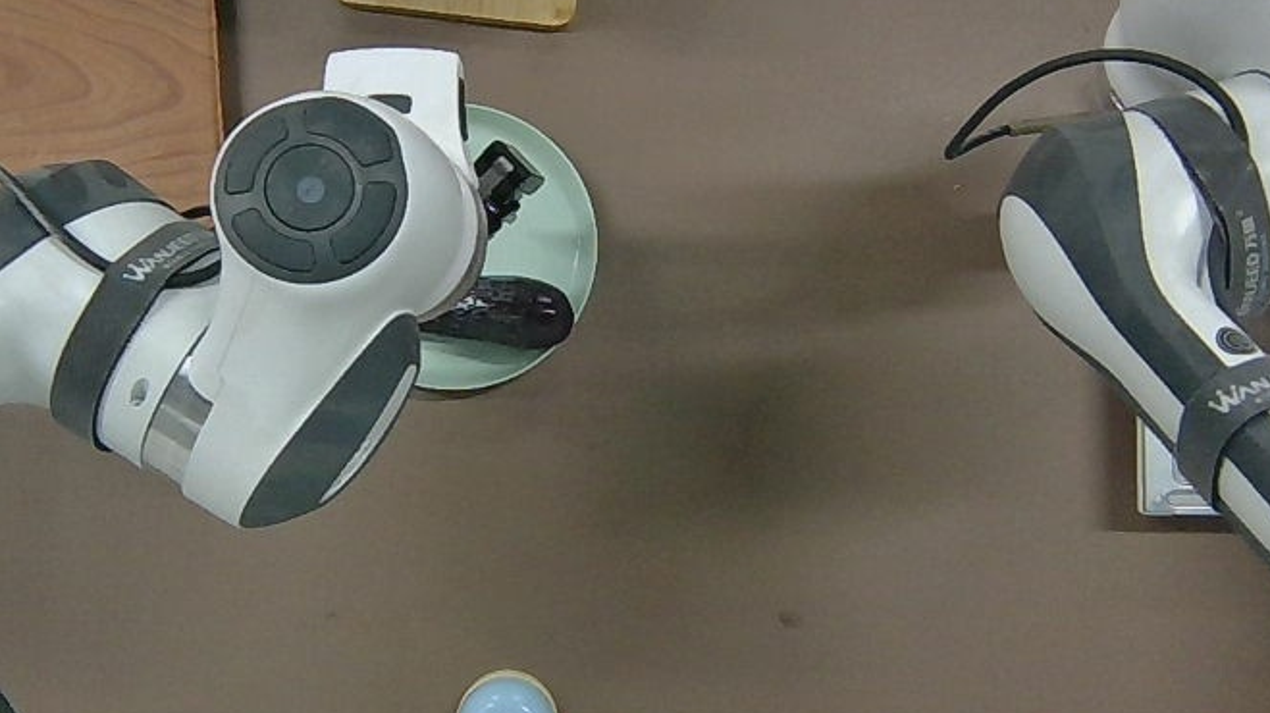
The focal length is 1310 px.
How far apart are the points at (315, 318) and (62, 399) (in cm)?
11.8
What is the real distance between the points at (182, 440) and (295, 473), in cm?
4.6
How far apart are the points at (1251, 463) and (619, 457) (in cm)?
43.5
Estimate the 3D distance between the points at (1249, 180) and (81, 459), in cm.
67.9
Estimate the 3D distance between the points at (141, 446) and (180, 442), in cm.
1.9
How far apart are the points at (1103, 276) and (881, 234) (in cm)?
33.9
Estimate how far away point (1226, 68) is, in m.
0.559
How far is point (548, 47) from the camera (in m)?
0.873
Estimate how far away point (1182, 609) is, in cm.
84.0
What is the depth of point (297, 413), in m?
0.502
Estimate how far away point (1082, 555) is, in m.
0.842
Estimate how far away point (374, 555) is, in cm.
84.0
